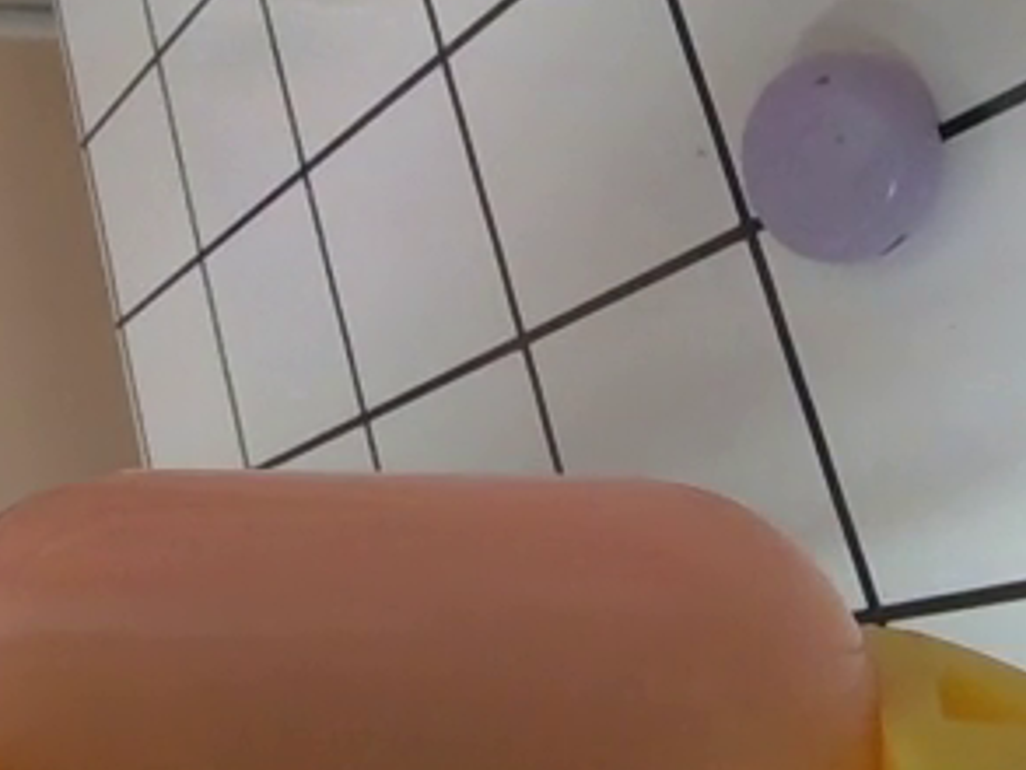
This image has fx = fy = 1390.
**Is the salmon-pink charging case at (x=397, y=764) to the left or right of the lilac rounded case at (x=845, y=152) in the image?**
left

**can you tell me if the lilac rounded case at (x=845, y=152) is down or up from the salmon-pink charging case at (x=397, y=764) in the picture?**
up

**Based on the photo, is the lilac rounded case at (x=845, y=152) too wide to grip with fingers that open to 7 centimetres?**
no

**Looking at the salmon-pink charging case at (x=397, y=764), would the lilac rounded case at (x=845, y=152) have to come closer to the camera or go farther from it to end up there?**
closer

